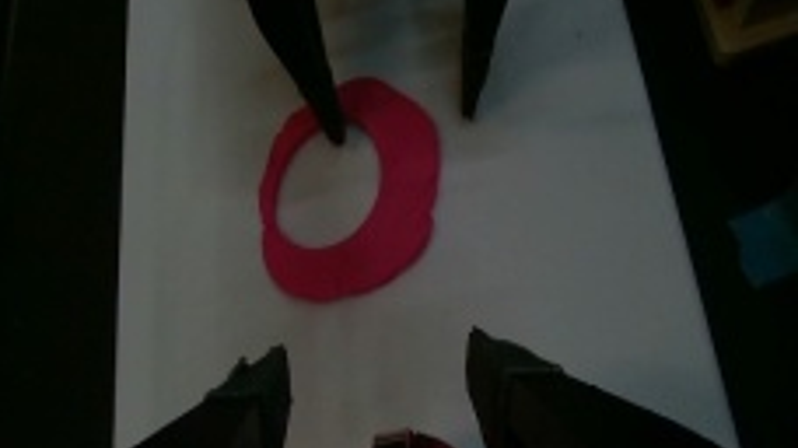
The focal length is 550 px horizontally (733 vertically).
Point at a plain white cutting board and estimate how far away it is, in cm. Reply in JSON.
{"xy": [561, 236], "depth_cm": 22.9}
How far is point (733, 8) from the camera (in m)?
0.227
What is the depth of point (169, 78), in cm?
31.3
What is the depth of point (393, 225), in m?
0.250
